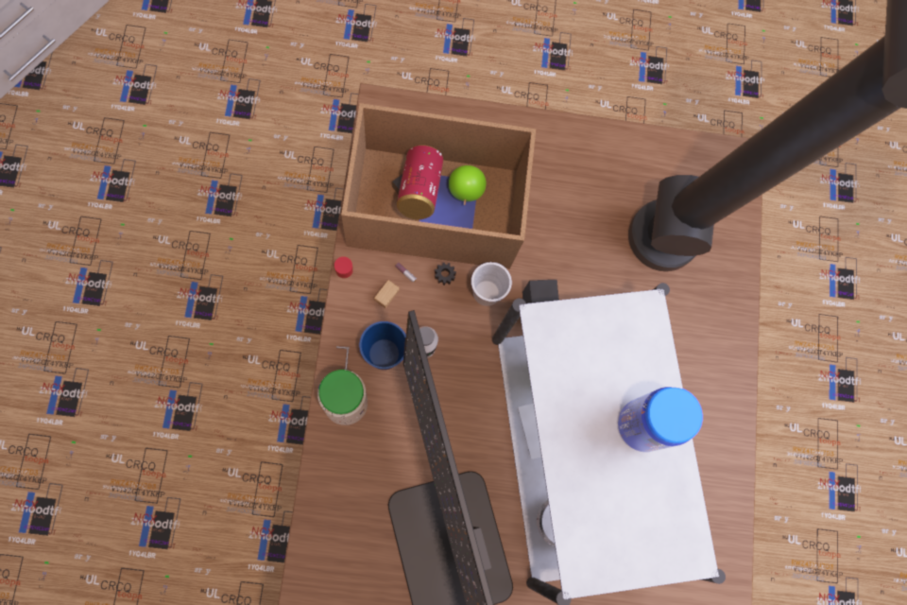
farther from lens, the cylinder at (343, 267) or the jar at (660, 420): the cylinder
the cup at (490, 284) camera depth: 1.5 m
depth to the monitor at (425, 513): 1.4 m
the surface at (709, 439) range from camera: 1.5 m
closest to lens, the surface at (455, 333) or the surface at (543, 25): the surface at (455, 333)
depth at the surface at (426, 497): 1.4 m
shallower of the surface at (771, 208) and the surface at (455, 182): the surface at (455, 182)
